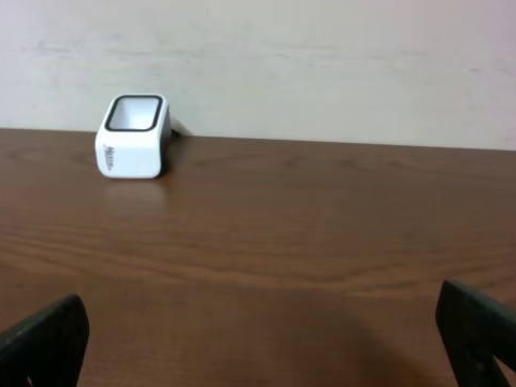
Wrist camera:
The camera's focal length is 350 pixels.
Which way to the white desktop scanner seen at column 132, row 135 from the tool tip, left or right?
left
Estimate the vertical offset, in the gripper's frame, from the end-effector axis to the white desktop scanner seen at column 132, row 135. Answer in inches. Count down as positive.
2.1
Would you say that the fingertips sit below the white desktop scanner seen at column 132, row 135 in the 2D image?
yes
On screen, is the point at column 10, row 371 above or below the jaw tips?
below
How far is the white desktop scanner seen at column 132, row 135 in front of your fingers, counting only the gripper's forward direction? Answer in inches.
15.0
